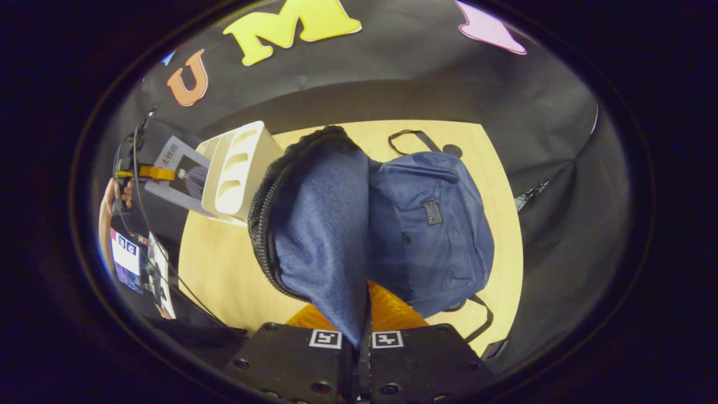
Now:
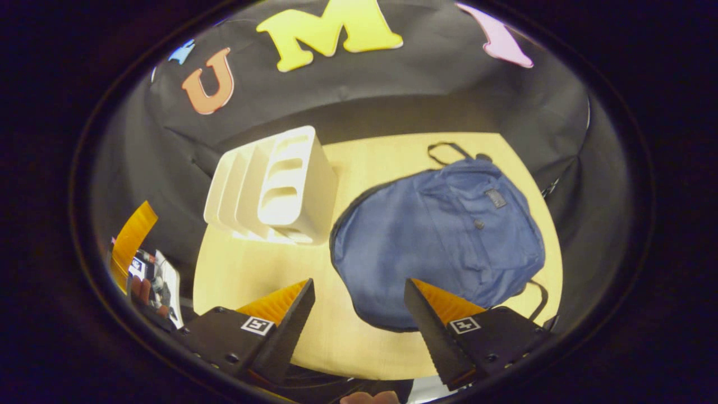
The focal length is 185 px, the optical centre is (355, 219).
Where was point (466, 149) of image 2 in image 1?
[435, 139]
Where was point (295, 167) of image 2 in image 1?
[245, 160]
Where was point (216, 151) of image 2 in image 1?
[199, 136]
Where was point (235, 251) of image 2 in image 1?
[208, 232]
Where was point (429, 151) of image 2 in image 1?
[391, 140]
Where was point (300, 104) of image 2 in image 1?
[264, 94]
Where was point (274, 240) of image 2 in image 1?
[237, 223]
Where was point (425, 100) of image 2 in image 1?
[387, 86]
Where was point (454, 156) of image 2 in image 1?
[418, 146]
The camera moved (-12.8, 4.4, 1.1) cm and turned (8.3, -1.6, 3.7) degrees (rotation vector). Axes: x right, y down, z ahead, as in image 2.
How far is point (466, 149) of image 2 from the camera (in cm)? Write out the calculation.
In image 1: (435, 139)
Lens distortion: too large to triangulate
Depth ≈ 47.8 cm
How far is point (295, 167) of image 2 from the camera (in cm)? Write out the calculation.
In image 1: (245, 160)
Lens distortion: too large to triangulate
Depth ≈ 38.0 cm
